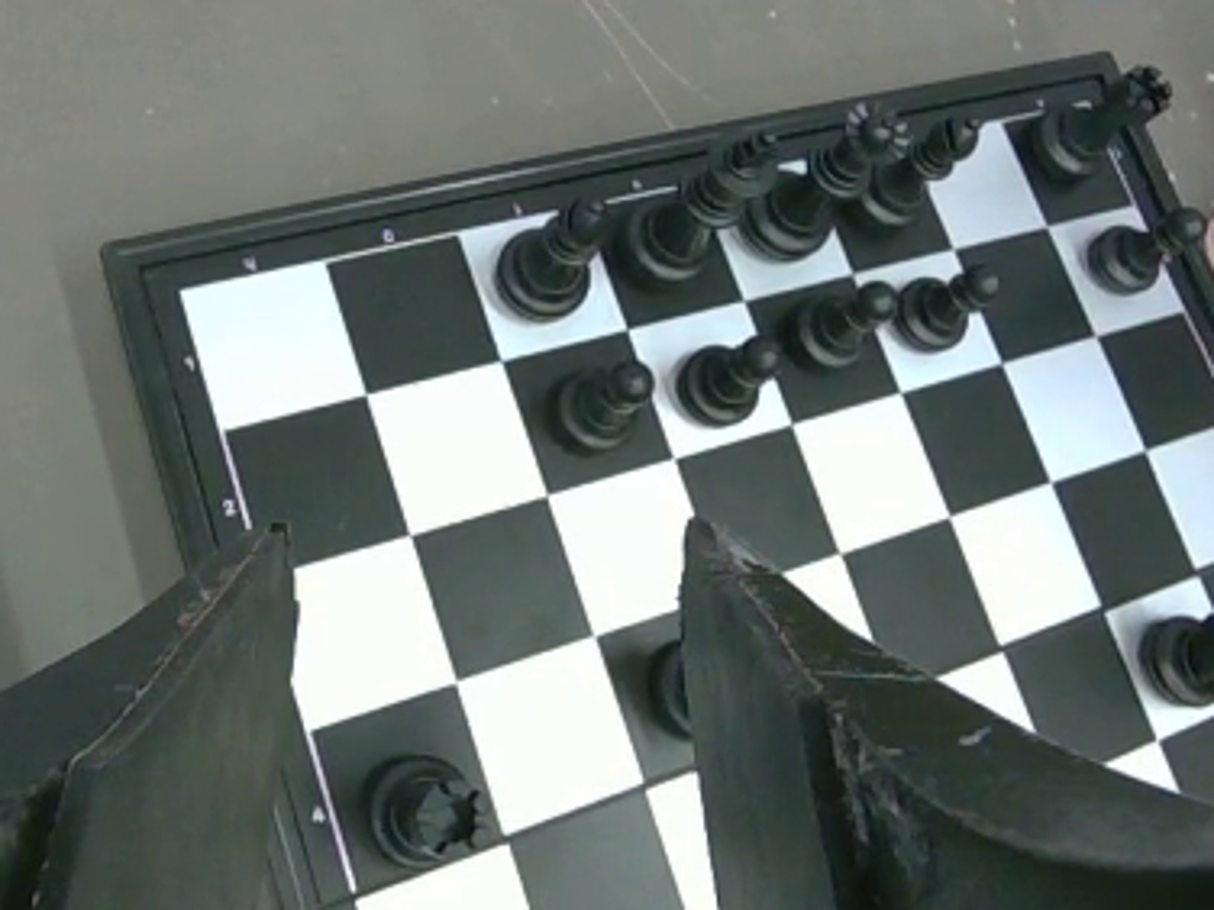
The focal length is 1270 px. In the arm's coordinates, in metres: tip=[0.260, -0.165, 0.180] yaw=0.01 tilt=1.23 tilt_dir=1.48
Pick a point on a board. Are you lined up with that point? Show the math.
Board: pixel (1028, 492)
Going straight down, the gripper lands at: (316, 691)
Offset right in the image ~ 0.192 m
Offset up in the image ~ 0.059 m
Image right, in the arm's axes = (cos(yaw), sin(yaw)) = (cos(0.01), sin(0.01)) = (1.000, 0.010)
Image up, in the arm's axes = (-sin(yaw), cos(yaw)) = (-0.010, 1.000)
Move = offset right * image right + offset up * image up = 0.192 * (1.000, 0.010) + 0.059 * (-0.010, 1.000) = (0.191, 0.061) m
Goal = tip + move = (0.260, -0.165) + (0.191, 0.061) = (0.451, -0.104) m
Length of the move = sqrt(0.191**2 + 0.061**2) = 0.201 m
Lined up (within 0.02 m)? 0.201 >= 0.02, so no
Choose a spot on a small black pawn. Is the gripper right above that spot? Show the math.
Small black pawn: pixel (1128, 256)
Going straight down, the gripper lands at: (316, 691)
Offset right in the image ~ 0.228 m
Offset up in the image ~ 0.130 m
Image right, in the arm's axes = (cos(yaw), sin(yaw)) = (cos(0.01), sin(0.01)) = (1.000, 0.010)
Image up, in the arm's axes = (-sin(yaw), cos(yaw)) = (-0.010, 1.000)
Move = offset right * image right + offset up * image up = 0.228 * (1.000, 0.010) + 0.130 * (-0.010, 1.000) = (0.227, 0.132) m
Goal = tip + move = (0.260, -0.165) + (0.227, 0.132) = (0.487, -0.033) m
Length of the move = sqrt(0.227**2 + 0.132**2) = 0.263 m
Lined up (within 0.02 m)? 0.263 >= 0.02, so no
